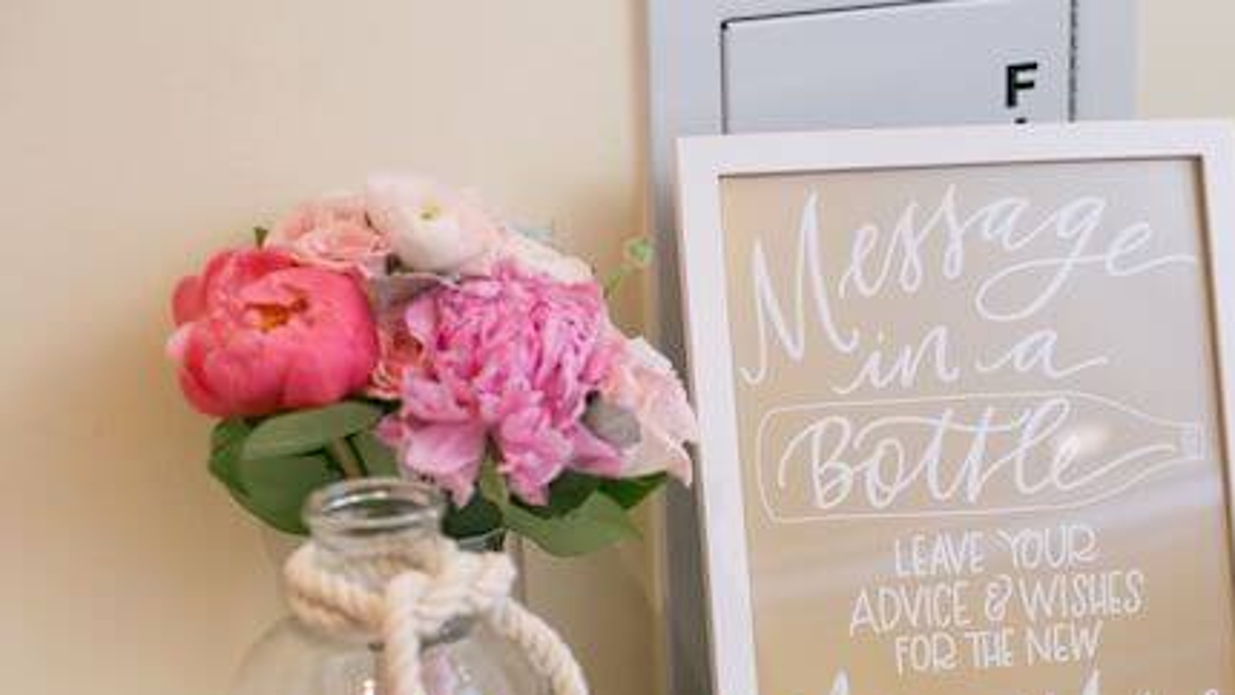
What's the real length of the pink flower bouquet at pixel (x=426, y=371), longest dimension?
[A] 0.38 metres
[B] 0.09 metres
[C] 0.19 metres
[D] 0.78 metres
C
